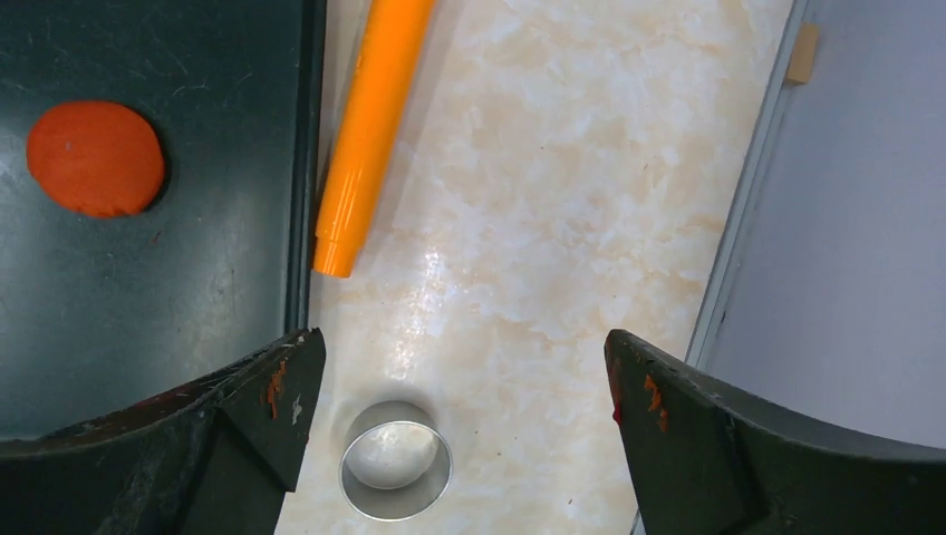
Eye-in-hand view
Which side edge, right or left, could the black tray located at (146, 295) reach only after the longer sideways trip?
right
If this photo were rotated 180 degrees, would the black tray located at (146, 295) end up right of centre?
yes
